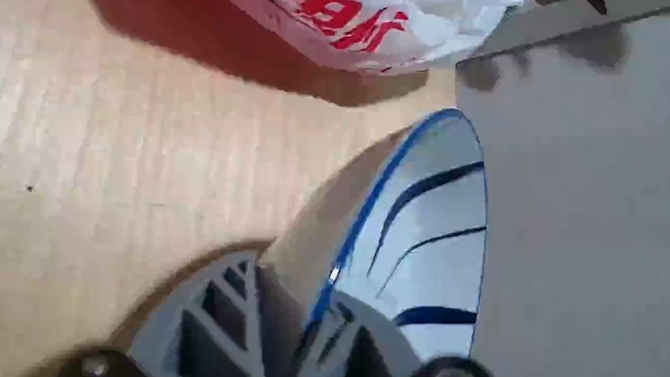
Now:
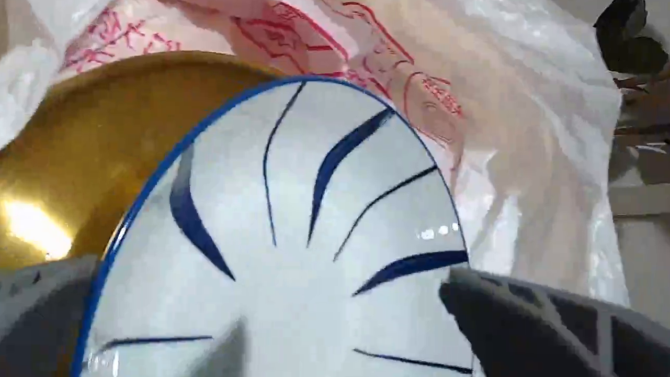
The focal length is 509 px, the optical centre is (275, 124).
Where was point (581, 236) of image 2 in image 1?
out of view
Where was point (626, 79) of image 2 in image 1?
out of view
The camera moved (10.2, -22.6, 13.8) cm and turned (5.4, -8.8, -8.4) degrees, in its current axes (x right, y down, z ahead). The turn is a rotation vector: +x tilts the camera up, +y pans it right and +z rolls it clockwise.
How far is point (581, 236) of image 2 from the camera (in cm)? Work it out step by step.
Match in image 1: out of view, so can't triangulate
Estimated depth ≈ 25.8 cm
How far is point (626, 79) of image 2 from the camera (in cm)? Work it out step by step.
Match in image 1: out of view, so can't triangulate
Estimated depth ≈ 113.5 cm
